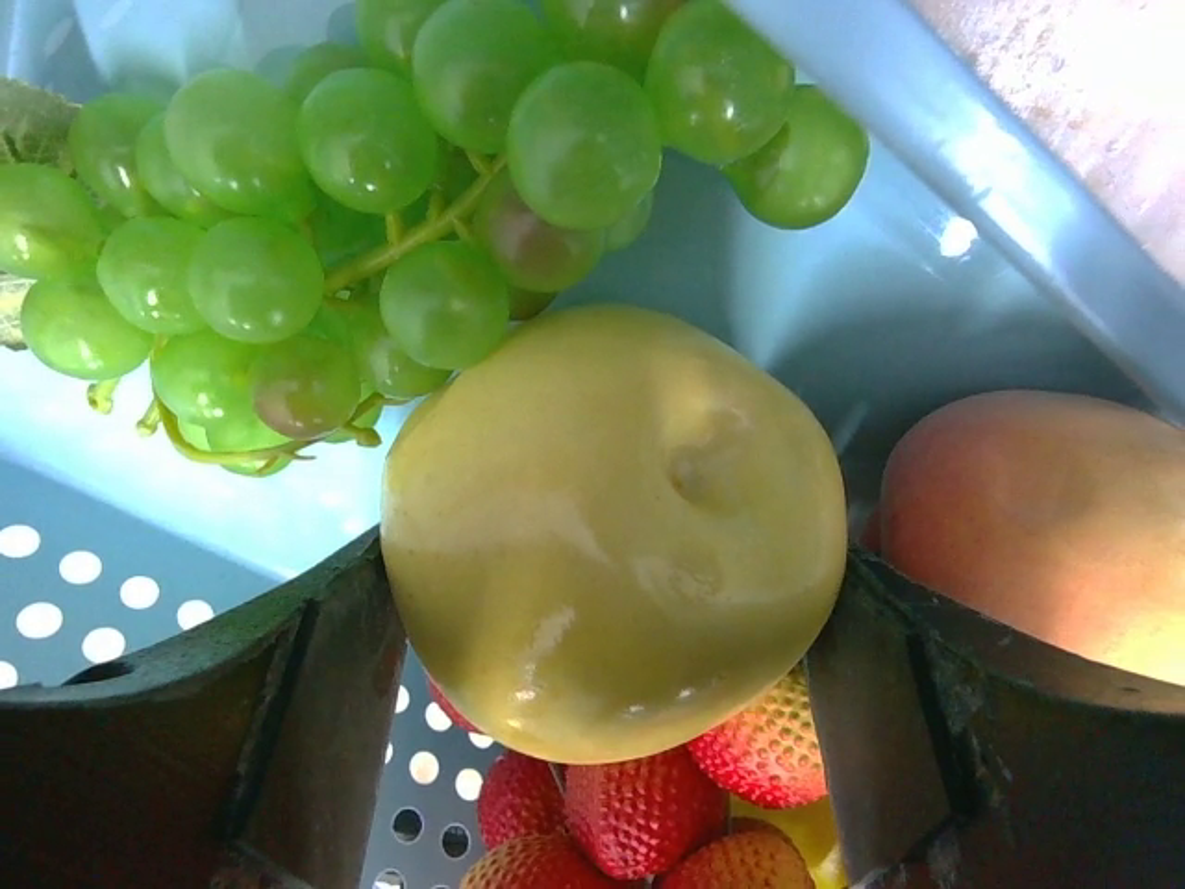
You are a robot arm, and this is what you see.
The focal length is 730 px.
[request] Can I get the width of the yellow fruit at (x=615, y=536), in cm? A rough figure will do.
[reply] 7
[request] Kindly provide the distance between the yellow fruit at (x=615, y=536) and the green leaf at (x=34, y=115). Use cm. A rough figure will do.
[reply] 11
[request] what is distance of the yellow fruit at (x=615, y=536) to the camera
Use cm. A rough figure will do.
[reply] 10
